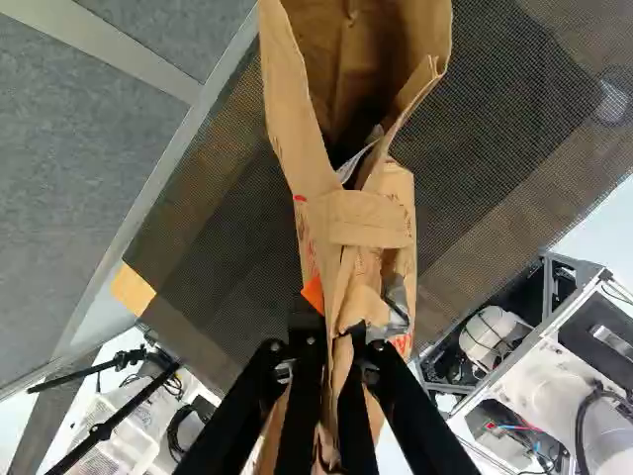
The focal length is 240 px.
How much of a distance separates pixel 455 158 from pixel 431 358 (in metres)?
0.646

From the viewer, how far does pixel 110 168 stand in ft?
1.292

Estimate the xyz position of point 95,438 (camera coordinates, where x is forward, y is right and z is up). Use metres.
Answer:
(0.459, -0.473, -0.394)

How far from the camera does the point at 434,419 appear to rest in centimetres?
9.0

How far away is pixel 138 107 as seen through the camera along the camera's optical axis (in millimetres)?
357

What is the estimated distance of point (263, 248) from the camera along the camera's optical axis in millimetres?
496

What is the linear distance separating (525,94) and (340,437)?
1.767ft

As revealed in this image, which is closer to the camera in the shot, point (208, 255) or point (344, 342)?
point (344, 342)

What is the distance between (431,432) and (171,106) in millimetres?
537

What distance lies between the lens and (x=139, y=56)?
30.8cm

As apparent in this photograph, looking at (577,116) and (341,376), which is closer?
(341,376)

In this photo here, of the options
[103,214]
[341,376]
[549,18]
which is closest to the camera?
[341,376]

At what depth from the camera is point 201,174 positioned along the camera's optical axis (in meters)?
0.486

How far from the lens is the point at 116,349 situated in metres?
0.856

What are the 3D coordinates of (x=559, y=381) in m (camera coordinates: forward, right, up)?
(0.494, 0.503, -0.291)

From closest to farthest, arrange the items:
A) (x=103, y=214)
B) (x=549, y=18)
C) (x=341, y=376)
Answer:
(x=341, y=376) → (x=549, y=18) → (x=103, y=214)

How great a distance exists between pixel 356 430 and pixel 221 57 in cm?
54.7

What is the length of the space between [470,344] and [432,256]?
414mm

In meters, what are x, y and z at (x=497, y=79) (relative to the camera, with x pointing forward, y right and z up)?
(0.380, 0.281, 0.274)

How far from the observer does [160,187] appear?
508mm

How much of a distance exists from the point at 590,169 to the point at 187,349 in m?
0.900

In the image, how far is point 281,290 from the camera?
51.0 centimetres
